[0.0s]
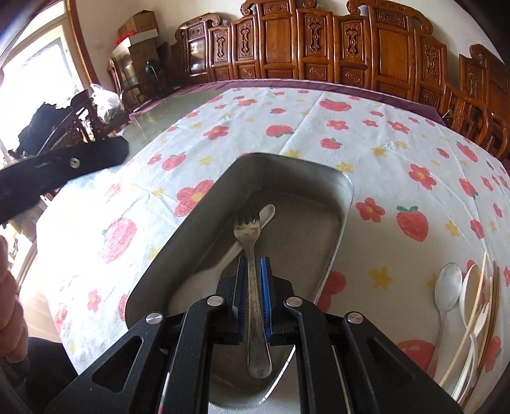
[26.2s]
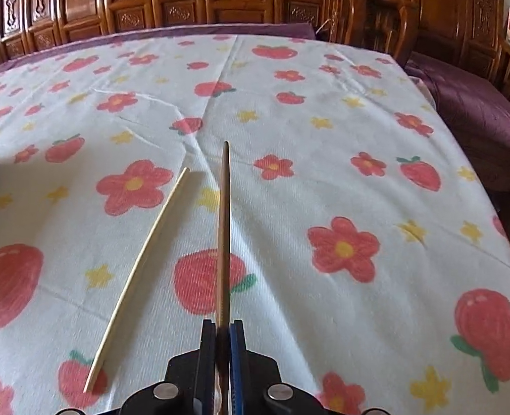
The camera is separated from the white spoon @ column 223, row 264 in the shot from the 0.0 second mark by 7.3 inches.
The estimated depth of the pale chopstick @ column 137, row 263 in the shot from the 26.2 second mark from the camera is 7.8 inches.
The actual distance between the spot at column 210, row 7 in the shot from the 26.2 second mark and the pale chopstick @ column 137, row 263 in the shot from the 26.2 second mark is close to 48.0 inches.
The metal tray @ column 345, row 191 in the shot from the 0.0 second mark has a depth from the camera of 6.6 inches.
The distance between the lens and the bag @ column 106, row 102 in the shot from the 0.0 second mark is 45.3 inches.
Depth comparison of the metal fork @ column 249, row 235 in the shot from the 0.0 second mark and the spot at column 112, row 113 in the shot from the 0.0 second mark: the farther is the spot at column 112, row 113 in the shot from the 0.0 second mark.
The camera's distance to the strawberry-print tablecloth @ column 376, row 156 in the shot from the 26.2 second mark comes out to 11.9 inches.
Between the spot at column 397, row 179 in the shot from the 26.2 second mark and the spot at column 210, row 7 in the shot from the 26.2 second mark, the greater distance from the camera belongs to the spot at column 210, row 7 in the shot from the 26.2 second mark.
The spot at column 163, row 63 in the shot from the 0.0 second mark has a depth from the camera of 50.8 inches.
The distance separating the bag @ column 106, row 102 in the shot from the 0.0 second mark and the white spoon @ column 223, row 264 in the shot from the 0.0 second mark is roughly 75.3 inches.
